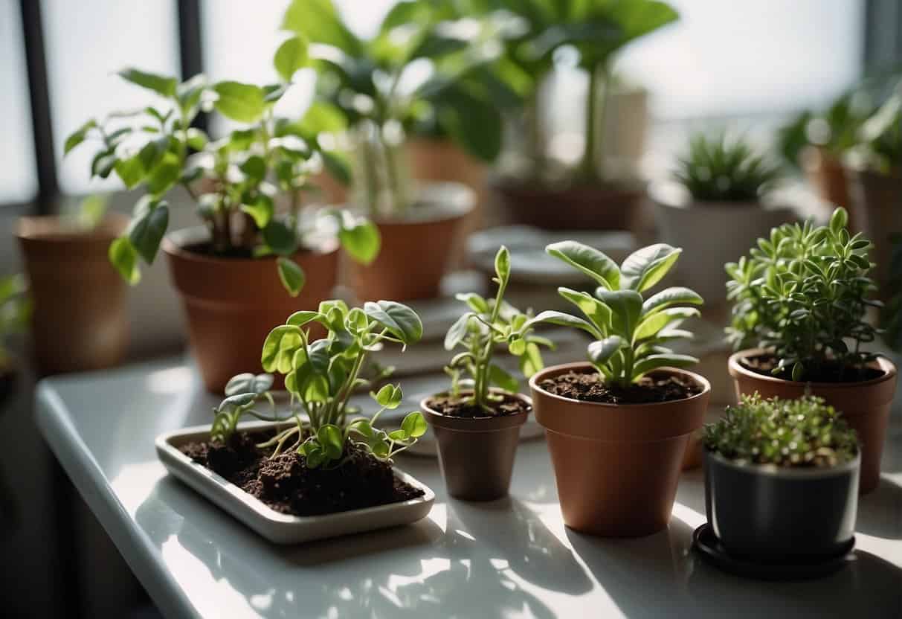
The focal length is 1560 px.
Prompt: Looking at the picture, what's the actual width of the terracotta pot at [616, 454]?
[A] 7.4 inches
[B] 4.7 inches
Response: [B] 4.7 inches

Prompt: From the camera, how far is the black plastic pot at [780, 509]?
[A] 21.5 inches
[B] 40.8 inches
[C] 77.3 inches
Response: [B] 40.8 inches

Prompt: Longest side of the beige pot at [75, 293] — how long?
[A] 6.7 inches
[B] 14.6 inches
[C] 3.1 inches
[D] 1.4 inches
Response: [A] 6.7 inches

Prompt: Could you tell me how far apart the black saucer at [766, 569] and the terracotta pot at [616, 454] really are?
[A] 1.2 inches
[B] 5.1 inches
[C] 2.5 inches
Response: [B] 5.1 inches

